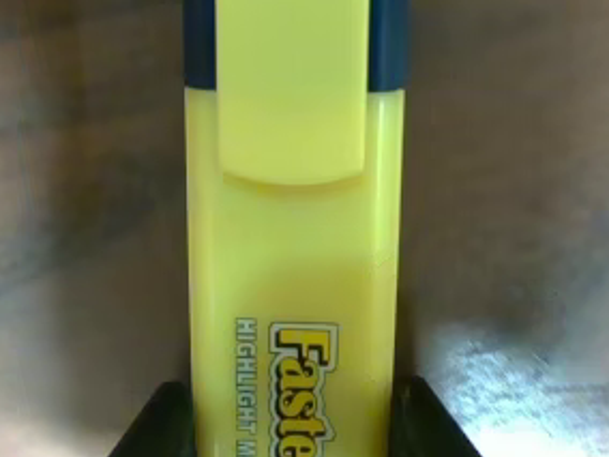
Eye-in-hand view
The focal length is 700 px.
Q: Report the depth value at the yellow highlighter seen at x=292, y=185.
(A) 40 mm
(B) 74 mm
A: B
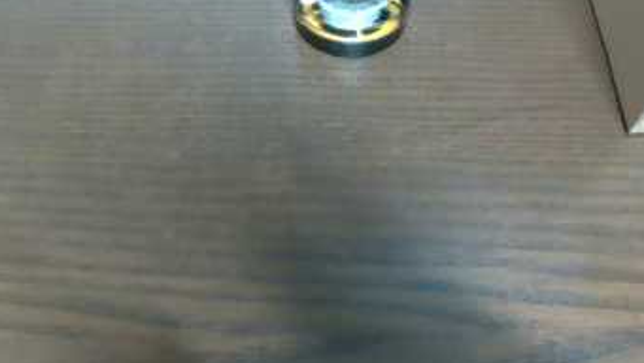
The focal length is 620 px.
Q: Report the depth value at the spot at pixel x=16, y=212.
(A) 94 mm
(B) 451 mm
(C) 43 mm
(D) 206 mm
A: D
